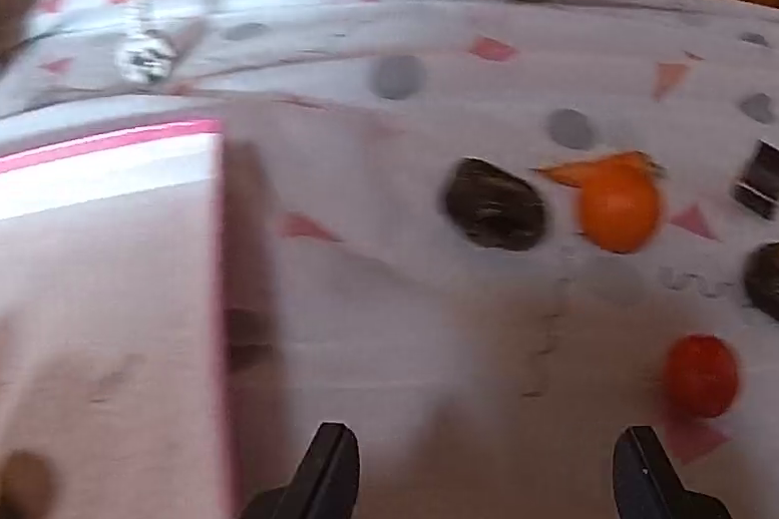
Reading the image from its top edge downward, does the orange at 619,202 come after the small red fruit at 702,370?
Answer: no
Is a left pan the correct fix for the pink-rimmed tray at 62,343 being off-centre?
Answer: yes
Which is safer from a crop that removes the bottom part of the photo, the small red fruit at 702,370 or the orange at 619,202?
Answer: the orange
